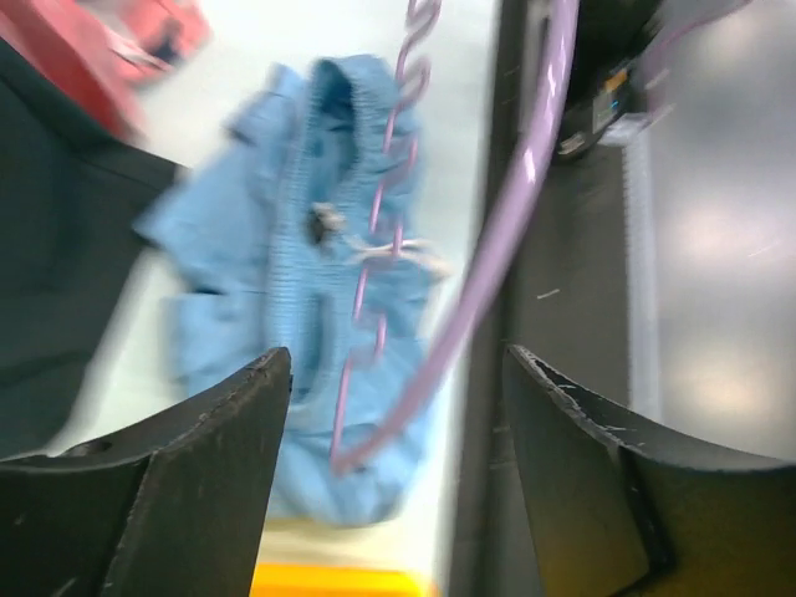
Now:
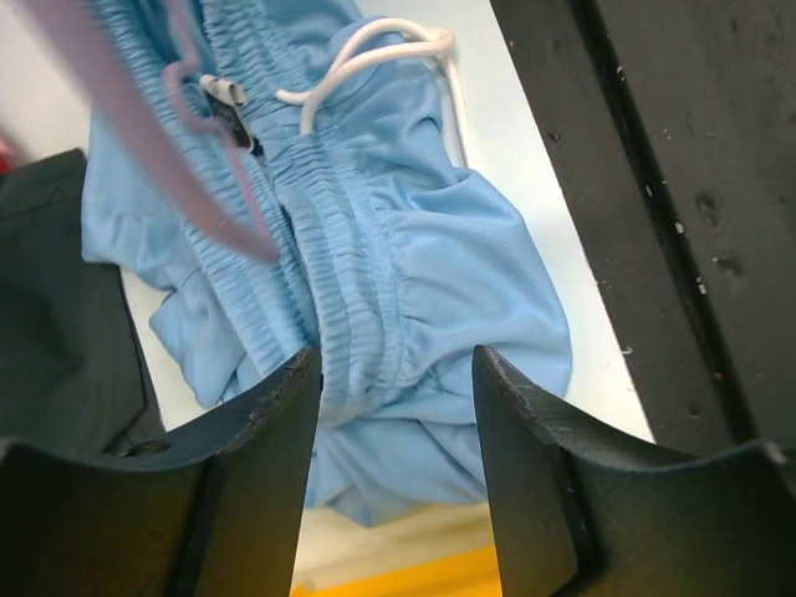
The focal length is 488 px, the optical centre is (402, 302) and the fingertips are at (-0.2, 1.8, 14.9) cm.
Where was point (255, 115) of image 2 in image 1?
[333, 239]
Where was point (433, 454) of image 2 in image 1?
[318, 482]
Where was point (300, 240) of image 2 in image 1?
[327, 316]
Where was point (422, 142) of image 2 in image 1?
[407, 310]
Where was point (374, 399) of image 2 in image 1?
[308, 426]
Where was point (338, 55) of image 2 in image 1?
[396, 243]
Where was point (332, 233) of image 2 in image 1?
[340, 324]
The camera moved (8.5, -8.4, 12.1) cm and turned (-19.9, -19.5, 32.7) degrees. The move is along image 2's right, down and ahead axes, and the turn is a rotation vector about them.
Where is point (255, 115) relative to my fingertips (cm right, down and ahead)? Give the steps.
Same point in image 1: (333, 239)
Lens distortion: small
Corrected for the turn = (333, 239) rotated by (19.9, 19.5, -32.7) degrees = (417, 65)
Parallax in x = 417 - 255 = 162 px
Pixels from centre = 417 - 402 = 15 px
Depth = (focal length * move right - pixels from centre * move ahead) / parallax = (488 * 8.5 - 15 * 12.1) / 162 = (4148 - 181.5) / 162 = 3966.5 / 162 = 24.5 cm
Right of the camera = (x - centre x) * depth / focal length = (255 - 402) * 24.5 / 488 = -7.4 cm
Down from the camera = (y - centre y) * depth / focal length = (115 - 302) * 24.5 / 488 = -9.4 cm
From the fingertips = (right, down, depth) - fingertips = (-7.4, -9.4, 24.5) - (-0.2, 1.8, 14.9) = (-7.2, -11.2, 9.6) cm
Is that point where the fingertips would close? no
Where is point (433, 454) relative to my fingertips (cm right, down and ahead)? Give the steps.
Same point in image 1: (318, 482)
Lens distortion: small
Corrected for the turn = (318, 482) rotated by (19.9, 19.5, -32.7) degrees = (539, 284)
Parallax in y = 284 - 454 = -170 px
Pixels from centre = 284 - 302 = -18 px
Depth = (focal length * move down - pixels from centre * move ahead) / parallax = (488 * (-8.4) - (-18) * 12.1) / (-170) = (-4099.2 - (-217.8)) / (-170) = -3881.4 / (-170) = 22.8 cm
Right of the camera = (x - centre x) * depth / focal length = (433 - 402) * 22.8 / 488 = 1.4 cm
Down from the camera = (y - centre y) * depth / focal length = (454 - 302) * 22.8 / 488 = 7.1 cm
From the fingertips = (right, down, depth) - fingertips = (1.4, 7.1, 22.8) - (-0.2, 1.8, 14.9) = (1.6, 5.3, 7.9) cm
Is that point where the fingertips would close? no
